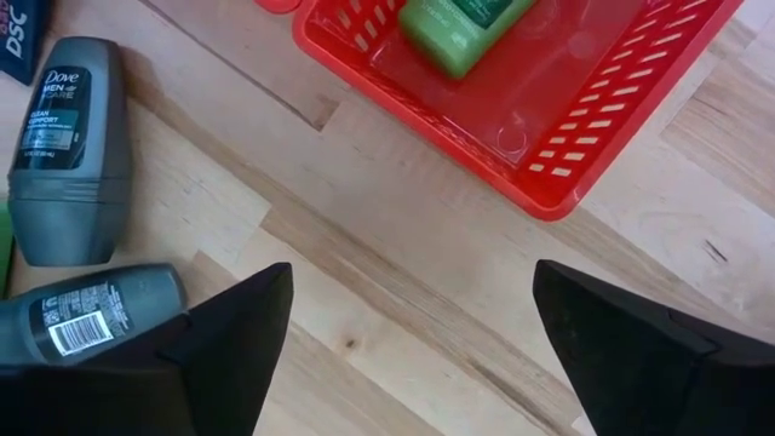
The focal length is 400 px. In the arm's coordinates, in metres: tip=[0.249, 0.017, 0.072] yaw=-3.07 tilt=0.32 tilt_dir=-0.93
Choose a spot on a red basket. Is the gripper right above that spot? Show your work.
Red basket: pixel (537, 120)
Going straight down, the gripper lands at: (438, 239)
Gap right in the image ≈ 0.045 m
Gap up in the image ≈ 0.057 m
Image right, in the arm's axes = (cos(yaw), sin(yaw)) = (cos(-3.07), sin(-3.07)) = (-0.997, -0.072)
Image up, in the arm's axes = (-sin(yaw), cos(yaw)) = (0.072, -0.997)
Move = gap right × image right + gap up × image up = 0.045 × (-0.997, -0.072) + 0.057 × (0.072, -0.997) = (-0.041, -0.060) m
New position = tip + move = (0.249, 0.017) + (-0.041, -0.060) = (0.208, -0.043) m
Distance to move = √((-0.041)² + (-0.060)²) = 0.073 m
Lined up (within 0.02 m)? 0.073 ≥ 0.02, so no
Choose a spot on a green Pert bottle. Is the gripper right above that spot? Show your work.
Green Pert bottle: pixel (453, 28)
Going straight down, the gripper lands at: (438, 239)
Gap right in the image ≈ 0.006 m
Gap up in the image ≈ 0.089 m
Image right, in the arm's axes = (cos(yaw), sin(yaw)) = (cos(-3.07), sin(-3.07)) = (-0.997, -0.072)
Image up, in the arm's axes = (-sin(yaw), cos(yaw)) = (0.072, -0.997)
Move = gap right × image right + gap up × image up = 0.006 × (-0.997, -0.072) + 0.089 × (0.072, -0.997) = (0.000, -0.089) m
New position = tip + move = (0.249, 0.017) + (0.000, -0.089) = (0.249, -0.072) m
Distance to move = √(0.000² + (-0.089)²) = 0.089 m
Lined up (within 0.02 m)? 0.089 ≥ 0.02, so no
